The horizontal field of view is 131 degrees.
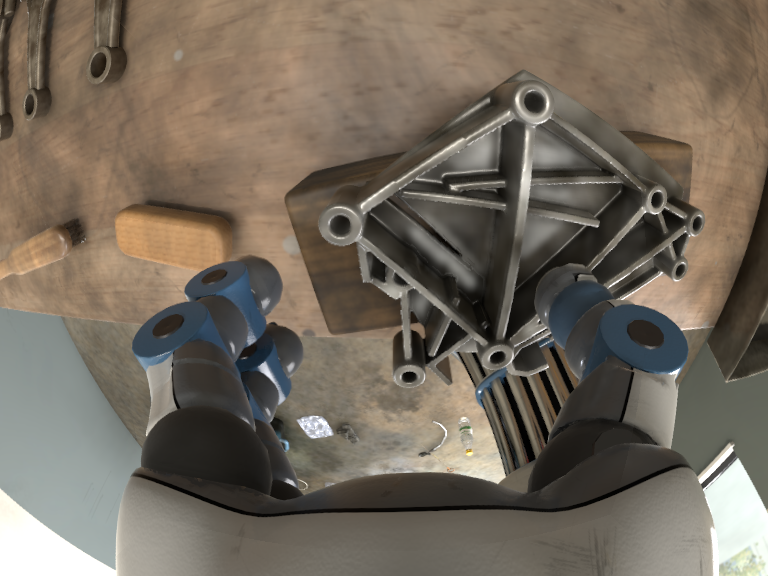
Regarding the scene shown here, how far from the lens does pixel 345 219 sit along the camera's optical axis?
0.138m

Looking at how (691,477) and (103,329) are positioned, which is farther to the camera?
(103,329)

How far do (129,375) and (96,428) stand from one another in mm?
671

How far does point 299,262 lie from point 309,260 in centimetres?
7.1

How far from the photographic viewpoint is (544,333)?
0.154 m

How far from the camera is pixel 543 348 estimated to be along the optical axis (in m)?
0.732

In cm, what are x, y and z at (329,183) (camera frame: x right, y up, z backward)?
(-2.5, 4.7, -14.6)

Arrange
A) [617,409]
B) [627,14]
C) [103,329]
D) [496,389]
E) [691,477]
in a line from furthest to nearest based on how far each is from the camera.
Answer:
[103,329], [496,389], [627,14], [617,409], [691,477]

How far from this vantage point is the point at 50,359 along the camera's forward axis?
4.275ft

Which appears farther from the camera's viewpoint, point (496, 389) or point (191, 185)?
point (496, 389)

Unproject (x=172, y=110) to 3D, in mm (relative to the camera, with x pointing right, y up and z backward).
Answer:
(-144, 121, -174)

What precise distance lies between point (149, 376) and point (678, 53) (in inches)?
13.43

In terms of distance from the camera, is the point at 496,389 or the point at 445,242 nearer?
the point at 445,242

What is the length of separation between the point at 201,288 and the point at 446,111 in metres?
0.165

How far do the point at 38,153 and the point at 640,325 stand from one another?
0.429 meters

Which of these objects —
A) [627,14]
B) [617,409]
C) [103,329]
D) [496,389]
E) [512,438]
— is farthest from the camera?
[103,329]

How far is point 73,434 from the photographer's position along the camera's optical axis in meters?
1.392

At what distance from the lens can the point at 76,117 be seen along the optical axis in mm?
166

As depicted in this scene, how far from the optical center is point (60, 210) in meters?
0.206

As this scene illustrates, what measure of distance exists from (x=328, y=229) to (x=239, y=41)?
5.98 inches

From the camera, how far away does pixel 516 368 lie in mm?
167

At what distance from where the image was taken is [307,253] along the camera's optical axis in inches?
6.37

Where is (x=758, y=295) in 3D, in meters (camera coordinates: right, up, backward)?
(0.377, -0.008, -0.184)
